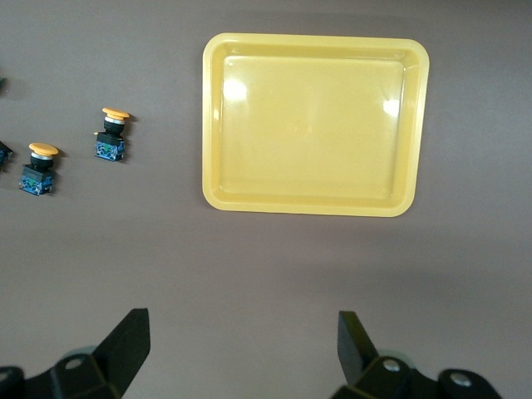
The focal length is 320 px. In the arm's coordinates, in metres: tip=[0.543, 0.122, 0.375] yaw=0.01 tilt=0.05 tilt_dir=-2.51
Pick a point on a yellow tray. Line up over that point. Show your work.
Yellow tray: pixel (312, 118)
Where the gripper would land: (267, 205)
Gap right in the image ≈ 0.073 m
Gap up in the image ≈ 0.138 m
Image right, in the arm's axes = (cos(yaw), sin(yaw)) = (cos(0.01), sin(0.01)) = (1.000, 0.010)
Image up, in the arm's axes = (-sin(yaw), cos(yaw)) = (-0.010, 1.000)
Move = gap right * image right + gap up * image up = 0.073 * (1.000, 0.010) + 0.138 * (-0.010, 1.000) = (0.072, 0.139) m
New position = tip + move = (0.543, 0.122) + (0.072, 0.139) = (0.615, 0.261) m
Distance to move = sqrt(0.072^2 + 0.139^2) = 0.157 m
Already lined up (within 0.02 m)? 0.157 >= 0.02, so no
